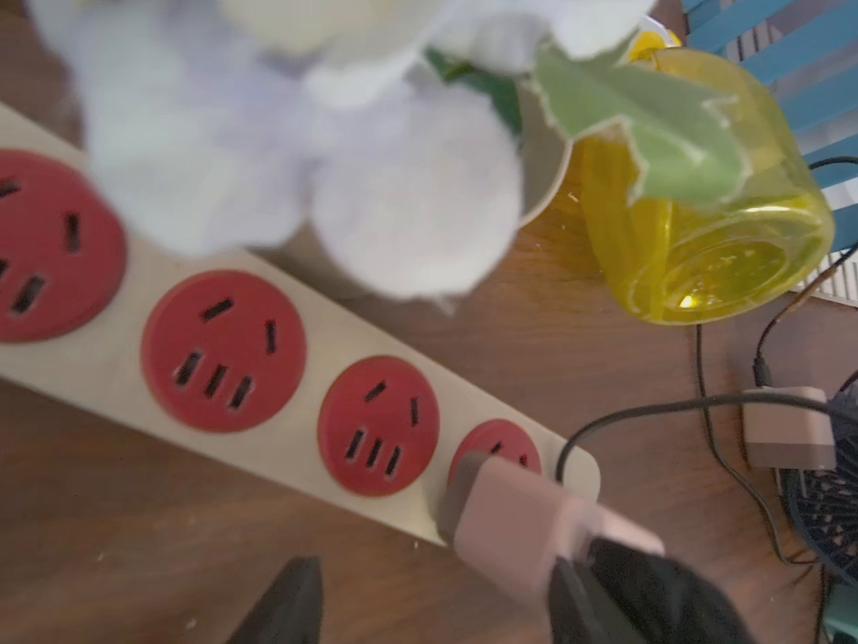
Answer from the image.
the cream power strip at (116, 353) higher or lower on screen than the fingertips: higher
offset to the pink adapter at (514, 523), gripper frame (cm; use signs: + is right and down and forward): 2.3, 2.1, 2.5
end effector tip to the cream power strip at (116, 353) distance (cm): 8.5
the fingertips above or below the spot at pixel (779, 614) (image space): above
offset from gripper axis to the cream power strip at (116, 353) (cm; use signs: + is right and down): -7.5, -2.7
